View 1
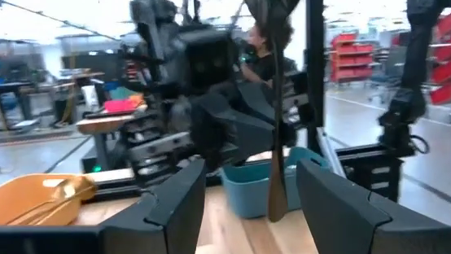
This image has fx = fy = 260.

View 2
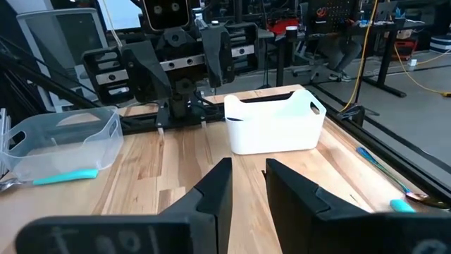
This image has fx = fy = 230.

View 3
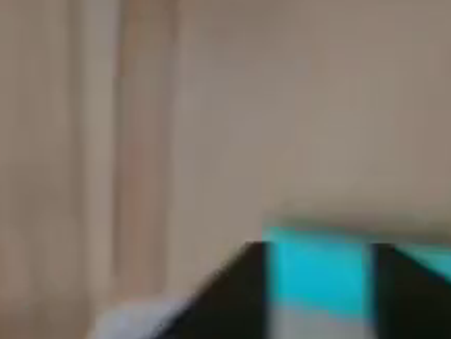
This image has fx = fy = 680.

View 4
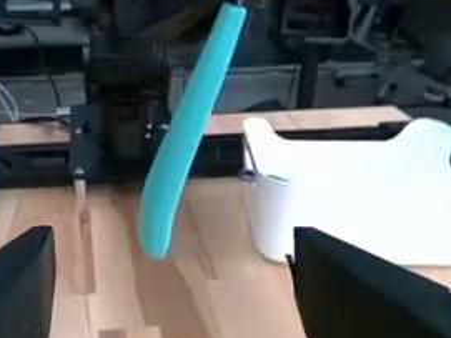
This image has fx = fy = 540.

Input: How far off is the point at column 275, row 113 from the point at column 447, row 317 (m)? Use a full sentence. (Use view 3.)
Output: The point at column 275, row 113 lies at a distance from the point at column 447, row 317 of about 0.08 m.
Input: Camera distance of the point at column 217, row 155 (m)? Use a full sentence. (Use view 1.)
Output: The camera is separated from the point at column 217, row 155 by 0.21 m.
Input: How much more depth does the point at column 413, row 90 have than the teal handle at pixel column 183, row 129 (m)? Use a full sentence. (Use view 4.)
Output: The point at column 413, row 90 is farther from the camera than the teal handle at pixel column 183, row 129 by 3.18 m.
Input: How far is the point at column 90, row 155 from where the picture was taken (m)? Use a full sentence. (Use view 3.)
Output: Measured from the camera, the point at column 90, row 155 is 0.15 m away.
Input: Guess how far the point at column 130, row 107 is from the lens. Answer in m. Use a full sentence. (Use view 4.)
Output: From the lens, the point at column 130, row 107 is about 0.55 m away.
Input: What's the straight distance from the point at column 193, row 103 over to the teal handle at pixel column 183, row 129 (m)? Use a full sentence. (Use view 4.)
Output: Measured in 3D, the distance from the point at column 193, row 103 to the teal handle at pixel column 183, row 129 is 0.01 m.
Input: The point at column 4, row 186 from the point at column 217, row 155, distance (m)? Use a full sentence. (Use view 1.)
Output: The direct distance between the point at column 4, row 186 and the point at column 217, row 155 works out to 0.54 m.
